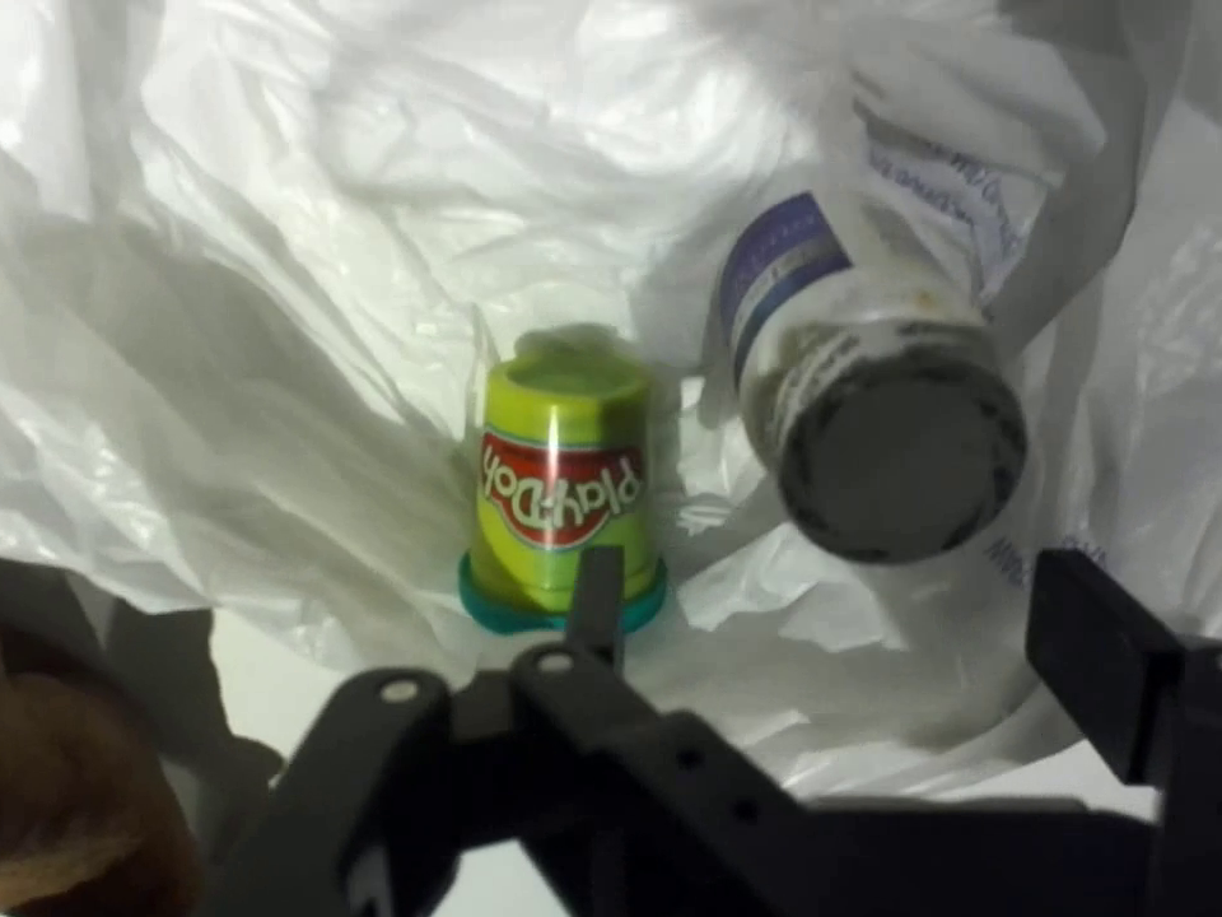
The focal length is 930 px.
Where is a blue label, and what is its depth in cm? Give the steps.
Pixel: (788, 252)
Edge pixels: (723, 324), (826, 220)
Span in pixels = sqrt((826 - 723)**2 + (324 - 220)**2) = 146 px
Real span ~ 2.8 cm
Depth = focal length * real span / span in pixels = 930 * 2.8 / 146 = 17.8 cm
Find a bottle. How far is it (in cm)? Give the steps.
Pixel: (878, 403)
Edge pixels: (745, 423), (987, 325)
Span in pixels = sqrt((987 - 745)**2 + (423 - 325)**2) = 261 px
Real span ~ 4.2 cm
Depth = focal length * real span / span in pixels = 930 * 4.2 / 261 = 15.0 cm
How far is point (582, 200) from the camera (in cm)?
20.3
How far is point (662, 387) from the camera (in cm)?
22.5
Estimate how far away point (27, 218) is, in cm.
17.5
